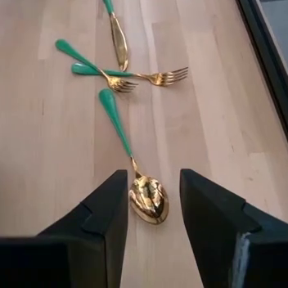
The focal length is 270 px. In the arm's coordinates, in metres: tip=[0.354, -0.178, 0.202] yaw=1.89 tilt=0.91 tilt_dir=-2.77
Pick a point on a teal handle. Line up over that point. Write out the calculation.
Teal handle: pixel (116, 123)
Where the gripper would land: (150, 256)
Offset right in the picture ≈ -0.040 m
Offset up in the picture ≈ 0.161 m
Picture right, in the arm's axes = (cos(yaw), sin(yaw)) = (cos(1.89), sin(1.89)) = (-0.314, 0.949)
Picture up, in the arm's axes = (-sin(yaw), cos(yaw)) = (-0.949, -0.314)
Move = offset right × picture right + offset up × picture up = -0.040 × (-0.314, 0.949) + 0.161 × (-0.949, -0.314) = (-0.140, -0.089) m
Target = tip + move = (0.354, -0.178) + (-0.140, -0.089) = (0.214, -0.267) m
Length of the move = √((-0.140)² + (-0.089)²) = 0.166 m
Lined up before the move (within 0.02 m)? 0.166 ≥ 0.02, so no
